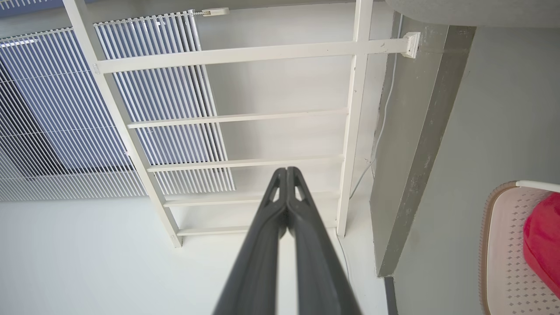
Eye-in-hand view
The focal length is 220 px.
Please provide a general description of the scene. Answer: The photo shows part of a room turned on its side, with a white ladder-like frame in front of a pale wall and slatted blinds at the upper left. Dark gripper fingers extend upward from the bottom centre. A pale pink perforated basket holding something red is partly visible at the lower right.
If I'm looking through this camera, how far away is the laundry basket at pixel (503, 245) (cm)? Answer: The camera sees the laundry basket at pixel (503, 245) at a depth of 35.3 cm.
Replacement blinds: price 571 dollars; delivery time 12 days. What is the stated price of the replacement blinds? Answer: The stated price of the replacement blinds is 571 dollars.
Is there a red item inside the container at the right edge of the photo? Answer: Yes, a bright red item is visible inside the container.
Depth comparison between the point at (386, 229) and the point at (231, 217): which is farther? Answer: Of the point at (386, 229) and the point at (231, 217), the one farther from the camera is the point at (231, 217).
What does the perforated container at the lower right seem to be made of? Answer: The perforated container seems to be made of plastic.
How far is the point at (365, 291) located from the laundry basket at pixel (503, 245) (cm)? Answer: Going straight from the point at (365, 291) to the laundry basket at pixel (503, 245) covers 81.3 cm.
